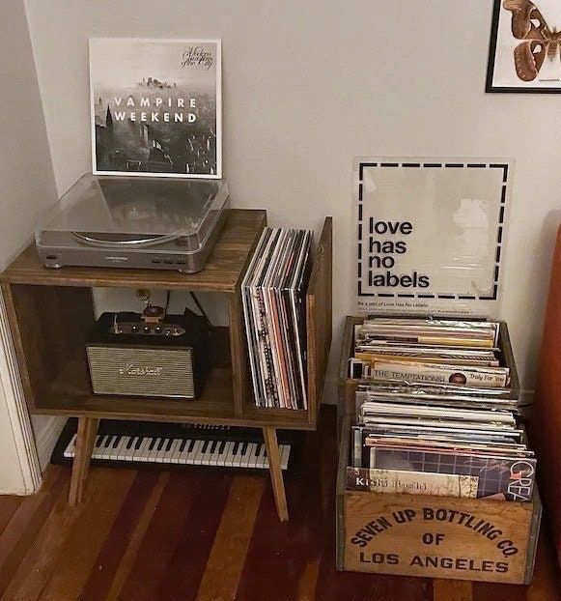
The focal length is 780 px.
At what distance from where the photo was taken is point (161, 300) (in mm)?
2061

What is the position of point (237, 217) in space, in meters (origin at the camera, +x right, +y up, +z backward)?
(-0.10, 0.19, -1.85)

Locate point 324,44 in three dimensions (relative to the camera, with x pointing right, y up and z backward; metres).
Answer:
(0.10, 0.56, -1.72)

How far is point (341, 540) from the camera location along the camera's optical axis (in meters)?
1.61

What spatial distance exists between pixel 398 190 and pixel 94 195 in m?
0.70

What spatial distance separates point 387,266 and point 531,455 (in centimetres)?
60

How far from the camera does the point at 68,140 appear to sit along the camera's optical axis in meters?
1.90

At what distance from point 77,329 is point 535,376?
1.19 m

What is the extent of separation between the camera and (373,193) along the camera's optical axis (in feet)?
6.09

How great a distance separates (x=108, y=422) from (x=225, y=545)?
476mm

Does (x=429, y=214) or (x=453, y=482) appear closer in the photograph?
(x=453, y=482)

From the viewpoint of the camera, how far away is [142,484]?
75.5 inches

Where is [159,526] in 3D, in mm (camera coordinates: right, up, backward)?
(-276, -516, -1798)

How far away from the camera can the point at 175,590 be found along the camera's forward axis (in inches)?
64.3

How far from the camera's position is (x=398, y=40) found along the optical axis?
1.70 meters

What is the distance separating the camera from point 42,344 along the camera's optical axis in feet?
5.87

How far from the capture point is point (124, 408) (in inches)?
69.2

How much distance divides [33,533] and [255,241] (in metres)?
0.84

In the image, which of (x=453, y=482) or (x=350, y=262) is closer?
(x=453, y=482)

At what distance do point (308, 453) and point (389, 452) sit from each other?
0.49 m
